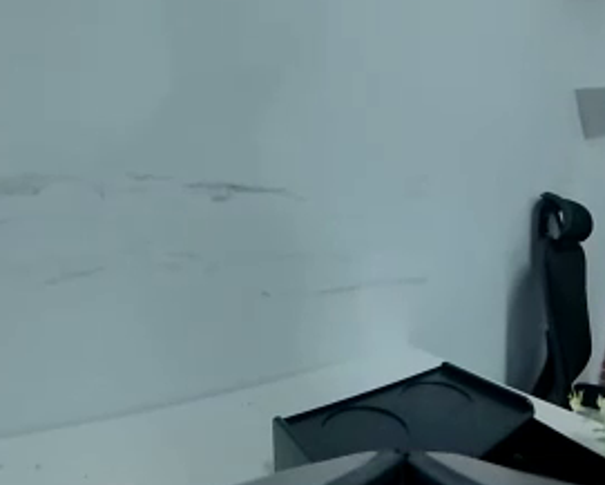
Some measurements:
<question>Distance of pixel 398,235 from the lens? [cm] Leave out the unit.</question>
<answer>63.6</answer>
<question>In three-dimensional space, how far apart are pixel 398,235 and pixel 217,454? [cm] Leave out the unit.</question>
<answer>47.8</answer>
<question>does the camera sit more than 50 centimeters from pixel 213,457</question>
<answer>Nope</answer>
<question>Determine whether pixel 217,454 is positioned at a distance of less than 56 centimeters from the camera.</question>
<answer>Yep</answer>
